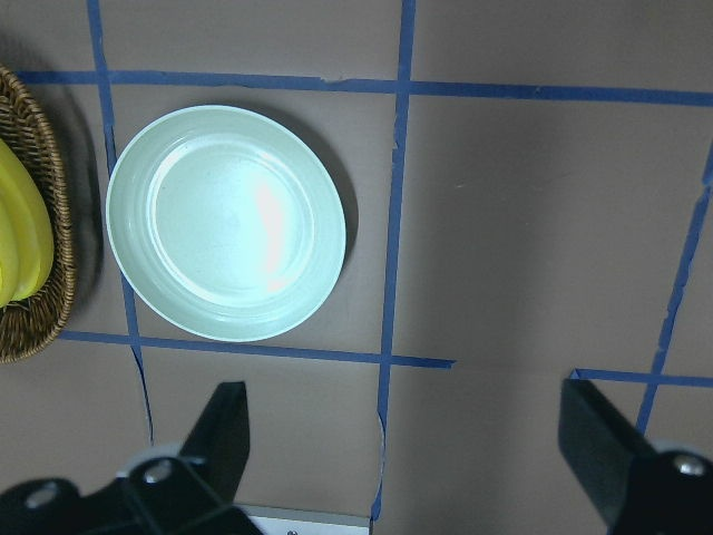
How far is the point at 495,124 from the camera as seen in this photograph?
0.399m

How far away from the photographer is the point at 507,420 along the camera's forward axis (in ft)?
1.613

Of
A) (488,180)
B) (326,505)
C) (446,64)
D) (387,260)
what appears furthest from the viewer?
(326,505)

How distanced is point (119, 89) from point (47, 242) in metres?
0.141

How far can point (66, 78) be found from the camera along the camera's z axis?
0.416 metres

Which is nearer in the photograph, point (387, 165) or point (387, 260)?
point (387, 165)

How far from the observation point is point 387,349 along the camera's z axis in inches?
18.73

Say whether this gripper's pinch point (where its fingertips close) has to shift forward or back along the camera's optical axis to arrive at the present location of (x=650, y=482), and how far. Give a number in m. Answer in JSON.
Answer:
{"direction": "back", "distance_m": 0.061}

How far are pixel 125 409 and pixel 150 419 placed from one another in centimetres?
2.7

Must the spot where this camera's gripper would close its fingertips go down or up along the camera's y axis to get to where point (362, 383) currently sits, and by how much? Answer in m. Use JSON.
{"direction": "down", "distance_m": 0.073}

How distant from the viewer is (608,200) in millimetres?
411

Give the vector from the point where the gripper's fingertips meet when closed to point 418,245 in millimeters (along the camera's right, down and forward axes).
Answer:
(33, -56, 279)

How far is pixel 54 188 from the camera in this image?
414 mm

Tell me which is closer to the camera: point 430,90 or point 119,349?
point 430,90

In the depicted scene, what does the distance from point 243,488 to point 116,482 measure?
0.499 metres

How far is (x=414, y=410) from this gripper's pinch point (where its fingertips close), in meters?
0.353

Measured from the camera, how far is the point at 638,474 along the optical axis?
10.4 cm

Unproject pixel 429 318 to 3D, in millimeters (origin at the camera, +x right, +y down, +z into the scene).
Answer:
(57, 46, 461)

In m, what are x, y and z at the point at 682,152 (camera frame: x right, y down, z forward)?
(0.241, -0.086, 0.394)

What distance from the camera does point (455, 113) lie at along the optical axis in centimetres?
39.9

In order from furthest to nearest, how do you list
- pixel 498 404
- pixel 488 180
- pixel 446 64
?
pixel 498 404
pixel 488 180
pixel 446 64

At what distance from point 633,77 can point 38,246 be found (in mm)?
483

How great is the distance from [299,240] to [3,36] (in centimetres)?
28.1

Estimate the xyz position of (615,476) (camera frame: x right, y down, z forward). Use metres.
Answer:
(0.054, 0.046, 0.112)

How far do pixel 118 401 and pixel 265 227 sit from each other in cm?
25.0

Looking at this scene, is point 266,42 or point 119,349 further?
point 119,349

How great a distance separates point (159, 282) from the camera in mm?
455
